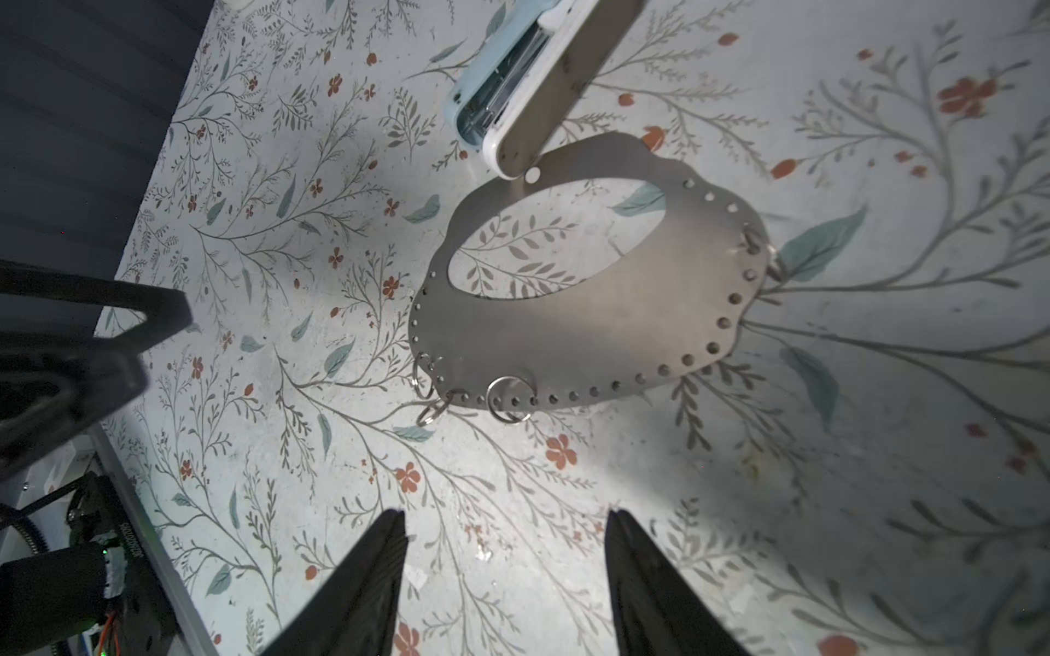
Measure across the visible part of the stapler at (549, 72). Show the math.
Physical span ≈ 5.1 cm
Endpoints: (494, 33), (580, 94)
Apparent span = √((580 − 494)² + (94 − 33)²) = 105 px
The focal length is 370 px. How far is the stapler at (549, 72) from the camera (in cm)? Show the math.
Depth = focal length × physical span ÷ apparent span = 370 × 5.1 ÷ 105 = 18.0 cm
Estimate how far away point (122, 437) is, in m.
0.363
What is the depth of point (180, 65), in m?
0.458
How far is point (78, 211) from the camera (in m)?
0.433
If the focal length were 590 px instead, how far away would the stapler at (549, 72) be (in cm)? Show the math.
Depth = focal length × physical span ÷ apparent span = 590 × 5.1 ÷ 105 = 28.7 cm
